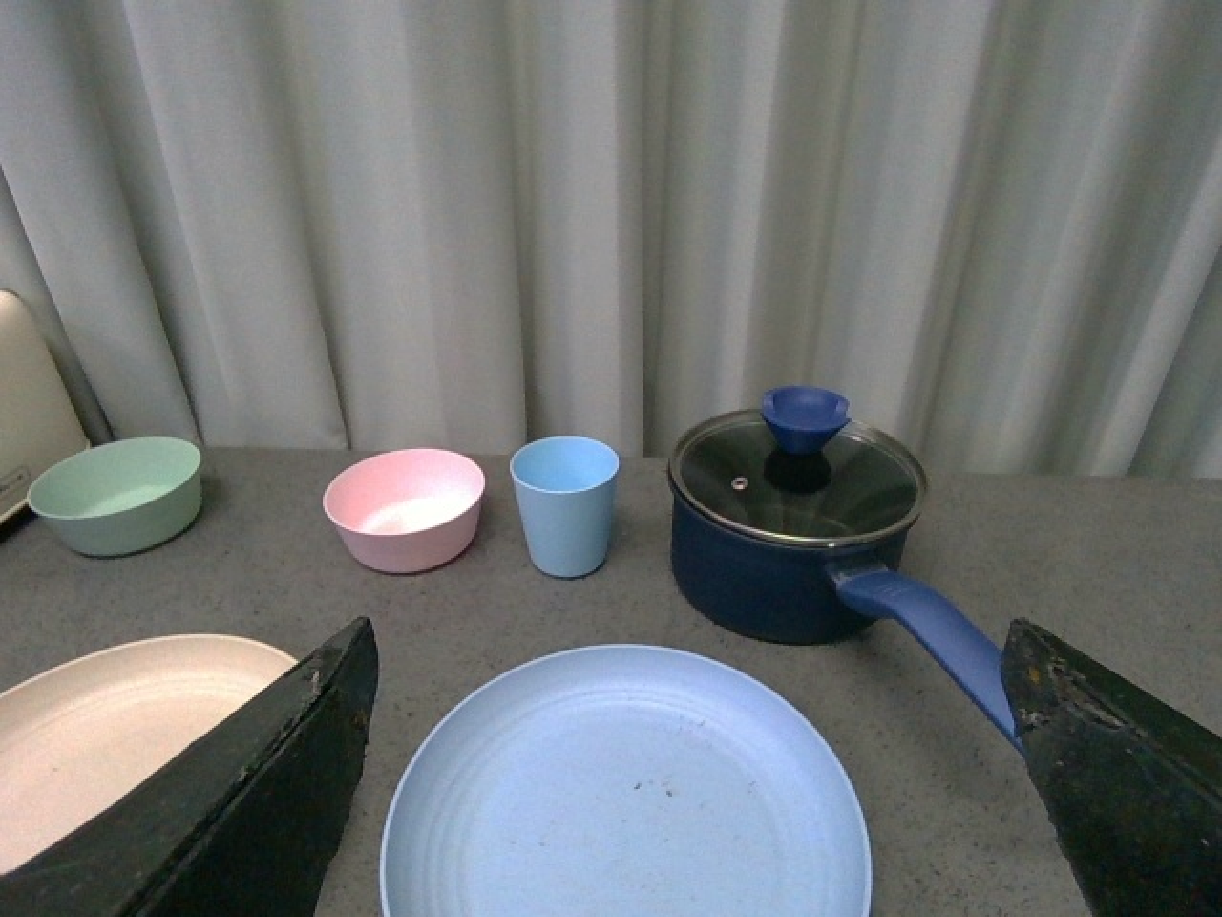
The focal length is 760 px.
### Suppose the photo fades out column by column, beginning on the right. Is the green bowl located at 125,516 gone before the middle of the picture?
No.

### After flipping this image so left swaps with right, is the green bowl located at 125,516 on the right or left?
Right.

